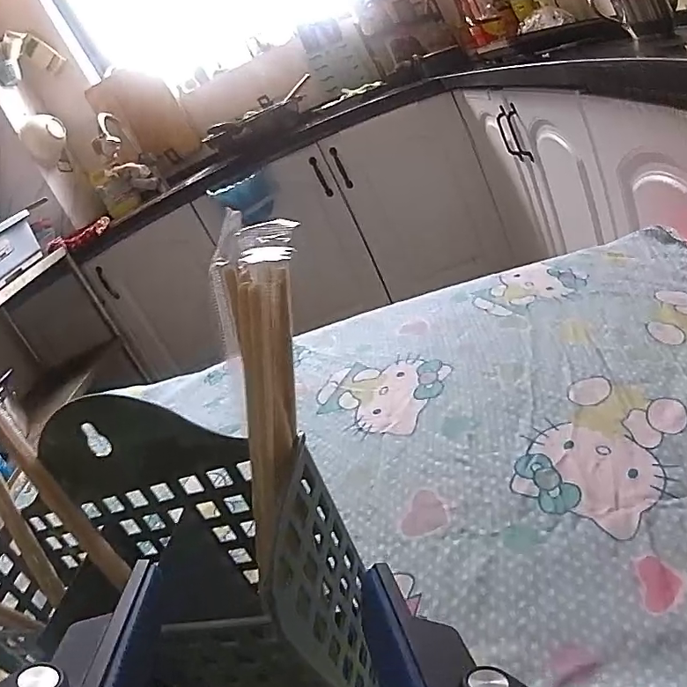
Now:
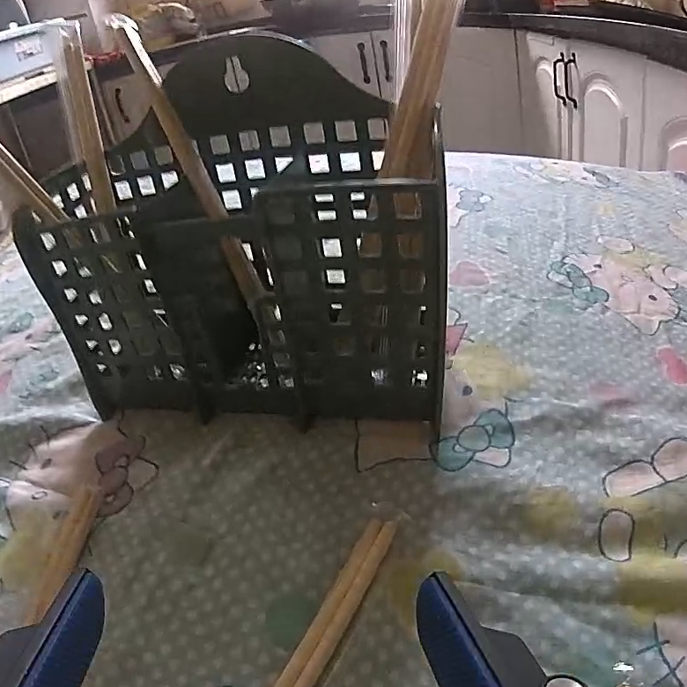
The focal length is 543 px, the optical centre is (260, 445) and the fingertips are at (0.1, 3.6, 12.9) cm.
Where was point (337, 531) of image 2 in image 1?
out of view
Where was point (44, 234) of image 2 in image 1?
out of view
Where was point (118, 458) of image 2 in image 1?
out of view
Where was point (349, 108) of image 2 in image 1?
[210, 457]
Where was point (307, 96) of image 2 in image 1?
[166, 458]
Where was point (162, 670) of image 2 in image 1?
out of view
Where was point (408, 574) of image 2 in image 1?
out of view
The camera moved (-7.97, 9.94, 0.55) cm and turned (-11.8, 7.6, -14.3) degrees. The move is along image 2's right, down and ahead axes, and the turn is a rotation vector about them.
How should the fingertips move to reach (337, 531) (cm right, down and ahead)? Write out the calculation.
In image 1: out of view, so can't triangulate
Depth by eye ≈ 19.5 cm
Right of the camera = (x - centre x) · depth / focal length = (337 - 260) · 19.5 / 543 = 2.8 cm
Down from the camera = (y - centre y) · depth / focal length = (531 - 445) · 19.5 / 543 = 3.1 cm
From the fingertips = (right, down, depth) - fingertips = (2.8, 3.1, 19.5) - (0.1, 3.6, 12.9) = (2.7, -0.5, 6.6) cm
Would the fingertips close on that exact spot? no
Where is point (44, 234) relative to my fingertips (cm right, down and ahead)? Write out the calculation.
In image 1: out of view, so can't triangulate
Depth by eye ≈ 20.8 cm
Right of the camera ≈ -9.3 cm
Down from the camera ≈ -9.1 cm
From the fingertips = (right, down, depth) - fingertips = (-9.3, -9.1, 20.8) - (0.1, 3.6, 12.9) = (-9.4, -12.7, 7.9) cm
Would the fingertips close on that exact spot? no
